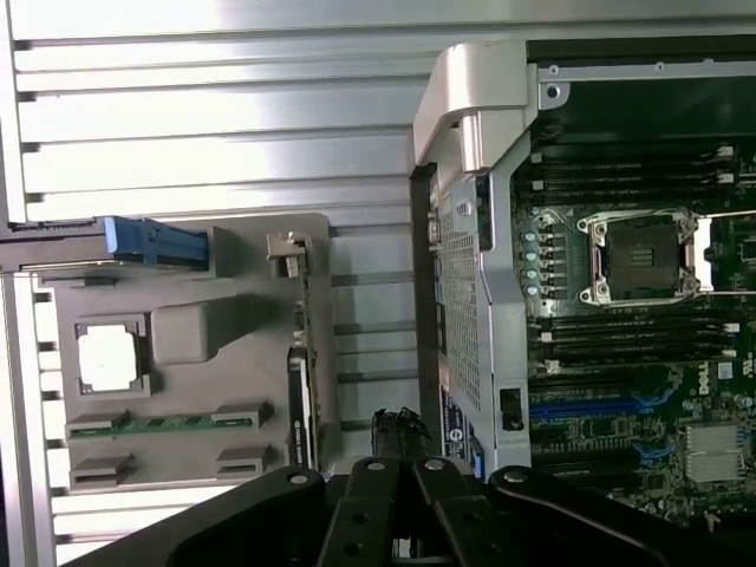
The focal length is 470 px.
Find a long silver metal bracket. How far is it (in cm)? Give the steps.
Position in the image: (481, 89)
Edge pixels: (474, 44), (474, 174)
Size in pixels = 174 - 44 = 130 px
True size: about 5.7 cm
Distance from the camera = focal length * true size / size in pixels = 470 * 5.7 / 130 = 20.6 cm
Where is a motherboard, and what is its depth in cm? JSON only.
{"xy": [633, 236], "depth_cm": 36.2}
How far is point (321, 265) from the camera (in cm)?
37.1
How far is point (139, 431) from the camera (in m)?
0.34
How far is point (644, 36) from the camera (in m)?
0.37
